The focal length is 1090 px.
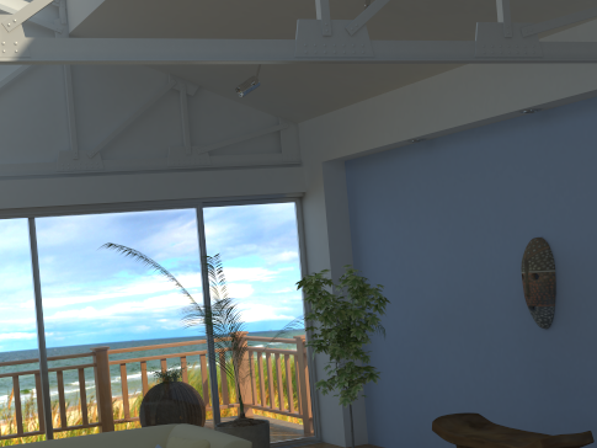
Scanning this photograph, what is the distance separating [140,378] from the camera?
804 centimetres

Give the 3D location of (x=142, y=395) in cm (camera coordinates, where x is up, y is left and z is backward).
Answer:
(-128, 116, -804)

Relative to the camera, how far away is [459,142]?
23.4 feet

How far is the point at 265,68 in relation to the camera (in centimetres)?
764

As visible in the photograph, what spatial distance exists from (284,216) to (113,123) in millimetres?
1557

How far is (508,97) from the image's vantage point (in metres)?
6.32

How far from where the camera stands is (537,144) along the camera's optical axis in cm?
643

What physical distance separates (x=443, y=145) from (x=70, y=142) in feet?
8.85

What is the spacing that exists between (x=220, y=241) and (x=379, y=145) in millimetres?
1582

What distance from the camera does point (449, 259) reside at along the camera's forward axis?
7.29m

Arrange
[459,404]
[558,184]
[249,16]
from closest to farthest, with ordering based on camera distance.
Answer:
[558,184] → [249,16] → [459,404]

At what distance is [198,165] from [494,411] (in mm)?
2944

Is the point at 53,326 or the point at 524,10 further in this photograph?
the point at 53,326

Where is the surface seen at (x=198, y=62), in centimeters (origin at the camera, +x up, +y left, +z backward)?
(61, 38, -413)

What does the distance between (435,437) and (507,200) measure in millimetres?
1873

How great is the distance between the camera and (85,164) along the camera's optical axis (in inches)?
313

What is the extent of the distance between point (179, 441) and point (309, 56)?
6.67 feet

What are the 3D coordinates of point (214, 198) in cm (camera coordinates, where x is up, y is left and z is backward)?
(19, 64, -837)

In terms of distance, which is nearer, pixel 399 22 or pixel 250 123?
pixel 399 22

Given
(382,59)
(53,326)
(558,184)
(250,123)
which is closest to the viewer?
(382,59)

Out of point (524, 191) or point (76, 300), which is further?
point (76, 300)

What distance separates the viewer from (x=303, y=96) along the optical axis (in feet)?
26.4

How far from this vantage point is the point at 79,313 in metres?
7.88
